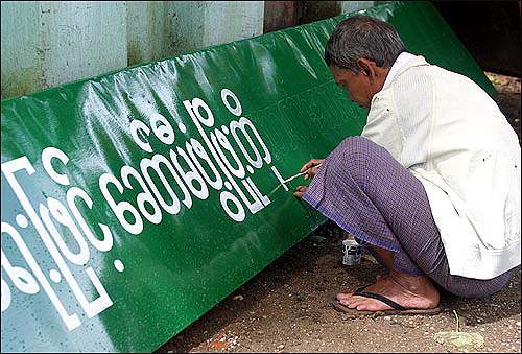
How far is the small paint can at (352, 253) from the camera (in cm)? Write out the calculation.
Edges: (352, 237), (351, 266)
Physical size ≈ 15.0 cm
Size in pixels = √((352 - 351)² + (266 - 237)²) = 29 px
Focal length ≈ 840 px
Depth = focal length × physical size / size in pixels = 840 × 15.0 / 29 = 434.5 cm
